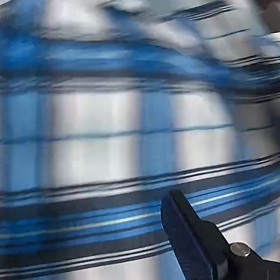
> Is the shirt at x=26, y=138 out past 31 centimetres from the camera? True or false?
False
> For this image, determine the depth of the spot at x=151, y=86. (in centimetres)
I'd estimate 19.5 centimetres.
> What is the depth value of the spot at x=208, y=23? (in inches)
Approximately 11.1 inches.
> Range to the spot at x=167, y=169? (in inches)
Close to 7.2 inches.
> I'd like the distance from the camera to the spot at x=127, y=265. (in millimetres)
The depth is 149 millimetres.
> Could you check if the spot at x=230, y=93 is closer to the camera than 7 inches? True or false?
False
